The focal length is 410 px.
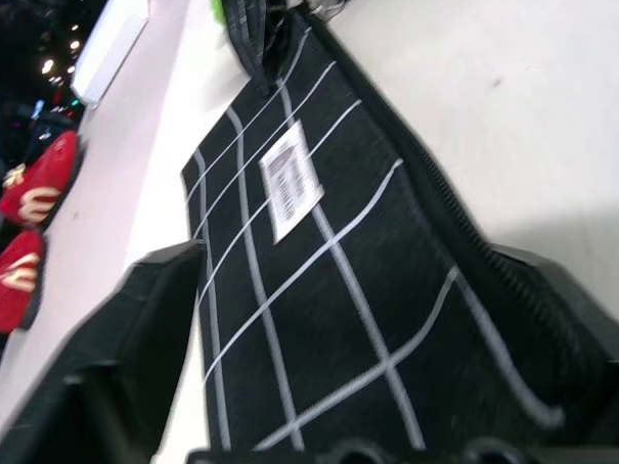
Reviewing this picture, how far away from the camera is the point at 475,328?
3.34 inches

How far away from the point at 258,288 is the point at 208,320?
34 mm

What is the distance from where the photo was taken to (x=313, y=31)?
0.195m

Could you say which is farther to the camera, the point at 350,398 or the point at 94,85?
the point at 94,85

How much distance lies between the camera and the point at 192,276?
90 millimetres

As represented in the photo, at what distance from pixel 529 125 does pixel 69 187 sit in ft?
1.871

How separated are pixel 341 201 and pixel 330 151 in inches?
0.99

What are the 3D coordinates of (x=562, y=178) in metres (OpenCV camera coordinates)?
(0.063, -0.013, 0.100)

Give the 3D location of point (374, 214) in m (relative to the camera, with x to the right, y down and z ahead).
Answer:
(0.019, -0.005, 0.120)

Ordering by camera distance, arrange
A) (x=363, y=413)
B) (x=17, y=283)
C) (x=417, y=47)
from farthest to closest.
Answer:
1. (x=17, y=283)
2. (x=417, y=47)
3. (x=363, y=413)

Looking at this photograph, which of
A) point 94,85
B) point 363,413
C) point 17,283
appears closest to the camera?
point 363,413

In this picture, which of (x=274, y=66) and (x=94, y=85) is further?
(x=94, y=85)

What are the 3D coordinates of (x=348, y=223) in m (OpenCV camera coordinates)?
(0.012, -0.003, 0.127)

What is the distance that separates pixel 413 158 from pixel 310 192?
4.1 cm

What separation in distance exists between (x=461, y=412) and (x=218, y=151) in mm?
183

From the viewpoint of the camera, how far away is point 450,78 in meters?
0.133

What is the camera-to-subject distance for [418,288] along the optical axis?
10.0 cm

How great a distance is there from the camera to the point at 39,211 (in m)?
0.543

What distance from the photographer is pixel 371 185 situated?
0.126 metres

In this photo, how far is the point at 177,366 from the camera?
8.0cm

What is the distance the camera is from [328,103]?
16.4cm

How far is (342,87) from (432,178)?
0.216 feet
